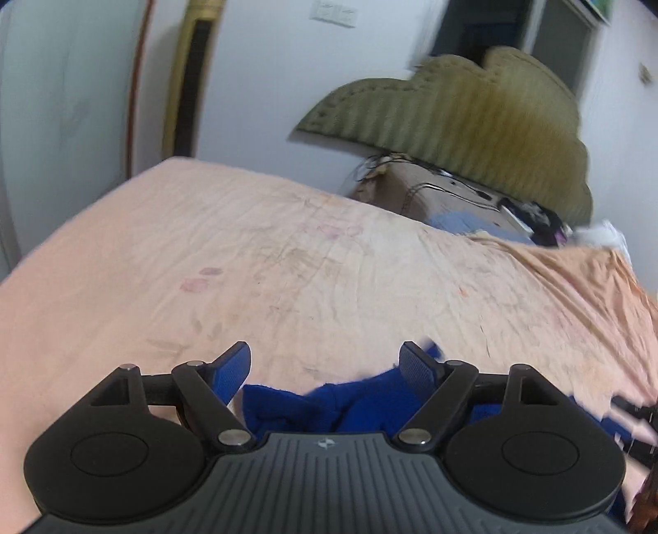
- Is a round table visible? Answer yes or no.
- no
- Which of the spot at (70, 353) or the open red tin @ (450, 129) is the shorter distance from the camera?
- no open red tin in this image
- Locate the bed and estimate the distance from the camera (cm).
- (288, 255), 38.0 centimetres
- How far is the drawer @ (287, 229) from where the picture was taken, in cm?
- drawer not found
